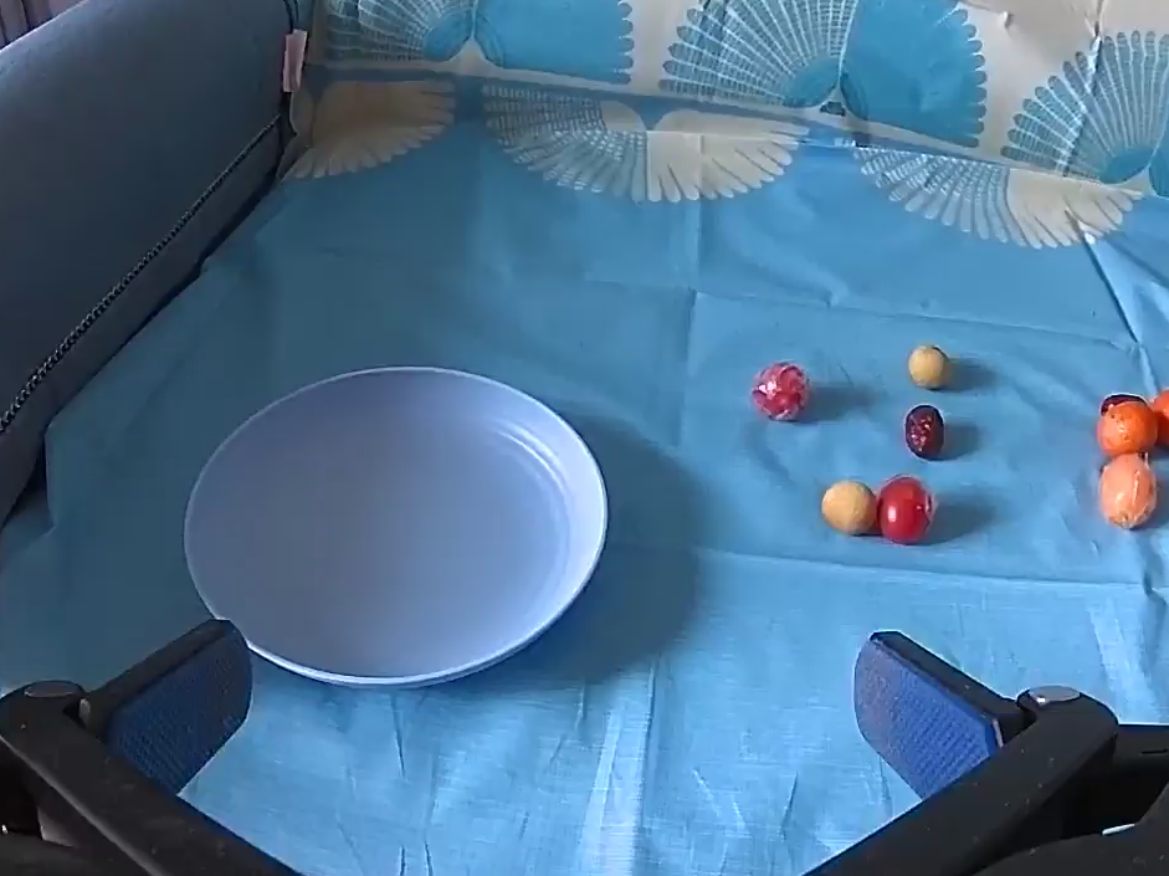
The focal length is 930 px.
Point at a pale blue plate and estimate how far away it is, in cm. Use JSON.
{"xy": [386, 528], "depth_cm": 44.2}
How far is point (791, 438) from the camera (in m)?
0.50
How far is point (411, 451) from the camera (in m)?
0.48
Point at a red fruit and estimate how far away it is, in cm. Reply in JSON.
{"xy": [905, 501], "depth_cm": 43.5}
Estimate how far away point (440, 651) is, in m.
0.39
